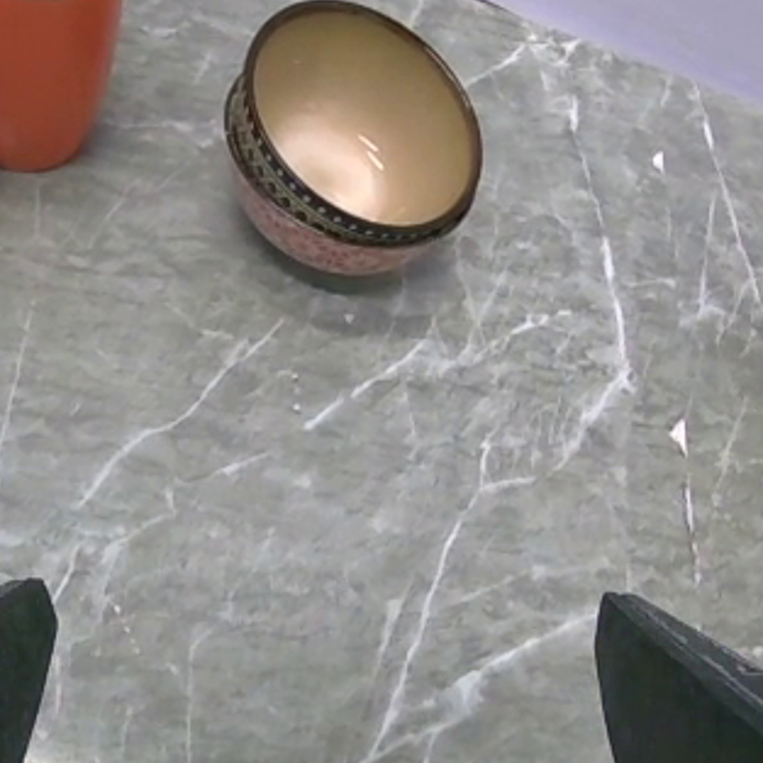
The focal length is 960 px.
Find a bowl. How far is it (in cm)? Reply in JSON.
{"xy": [354, 113], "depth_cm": 44.8}
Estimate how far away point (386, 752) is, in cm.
36.5
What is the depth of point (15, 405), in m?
0.380
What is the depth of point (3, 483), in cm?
36.4
